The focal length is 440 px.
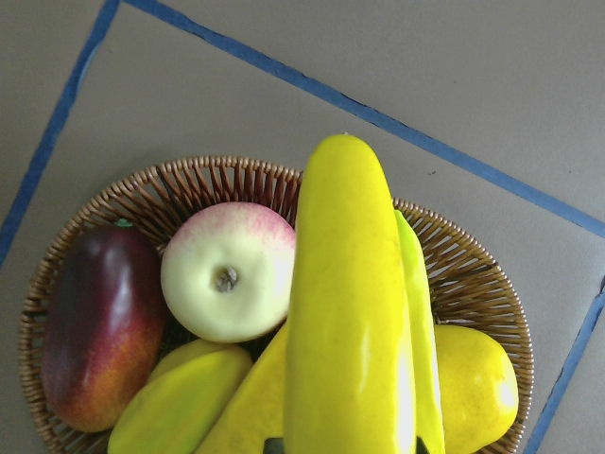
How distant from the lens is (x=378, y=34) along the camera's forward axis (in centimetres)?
30.0

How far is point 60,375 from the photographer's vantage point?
0.742ft

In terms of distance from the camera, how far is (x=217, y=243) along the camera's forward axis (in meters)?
0.220

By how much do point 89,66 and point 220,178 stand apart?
120 millimetres

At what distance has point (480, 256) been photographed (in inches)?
10.67

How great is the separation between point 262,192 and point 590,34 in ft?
0.865

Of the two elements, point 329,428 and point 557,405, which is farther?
point 557,405

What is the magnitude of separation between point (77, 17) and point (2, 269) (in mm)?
172

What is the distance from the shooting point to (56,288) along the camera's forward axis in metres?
0.235

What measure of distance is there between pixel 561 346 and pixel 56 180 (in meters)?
0.377

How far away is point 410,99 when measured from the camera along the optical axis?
0.305 meters

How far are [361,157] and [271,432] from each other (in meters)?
0.143

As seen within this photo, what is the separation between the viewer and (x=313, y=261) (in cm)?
10.6

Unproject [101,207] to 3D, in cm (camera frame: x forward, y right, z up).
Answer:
(25.3, -11.7, 1.0)

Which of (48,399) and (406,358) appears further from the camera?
(48,399)

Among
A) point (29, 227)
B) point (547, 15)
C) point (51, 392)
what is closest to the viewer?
point (51, 392)

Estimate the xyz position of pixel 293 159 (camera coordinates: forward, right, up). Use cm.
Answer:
(30.0, -0.7, 4.5)

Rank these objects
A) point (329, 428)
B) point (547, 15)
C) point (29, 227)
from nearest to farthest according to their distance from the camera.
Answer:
point (329, 428), point (29, 227), point (547, 15)

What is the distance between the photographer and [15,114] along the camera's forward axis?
284 mm

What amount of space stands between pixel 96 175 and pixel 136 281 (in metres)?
0.097

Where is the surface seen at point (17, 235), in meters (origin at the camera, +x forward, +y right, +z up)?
(0.288, -0.189, -0.007)

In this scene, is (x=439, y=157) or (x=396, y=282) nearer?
(x=396, y=282)

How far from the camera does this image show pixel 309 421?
0.086 meters
